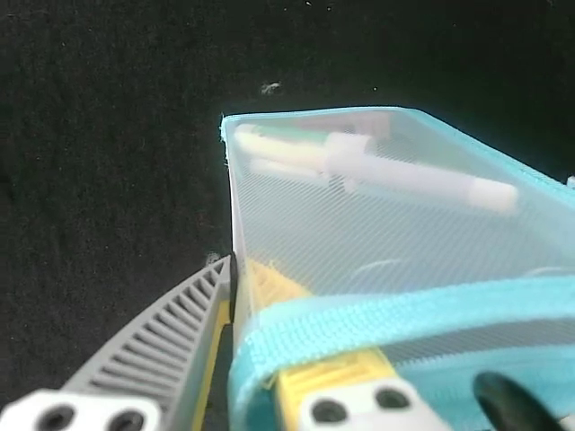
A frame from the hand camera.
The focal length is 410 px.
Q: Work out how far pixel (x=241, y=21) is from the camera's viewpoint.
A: Approximately 27.3cm.
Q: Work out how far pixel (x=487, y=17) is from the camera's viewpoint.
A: Approximately 27.7cm.
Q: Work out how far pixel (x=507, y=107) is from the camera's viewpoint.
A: Approximately 28.3cm.
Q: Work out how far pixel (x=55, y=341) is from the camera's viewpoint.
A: Approximately 28.5cm.
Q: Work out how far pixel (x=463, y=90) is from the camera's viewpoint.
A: Approximately 28.1cm.
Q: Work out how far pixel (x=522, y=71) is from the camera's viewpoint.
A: Approximately 28.1cm.
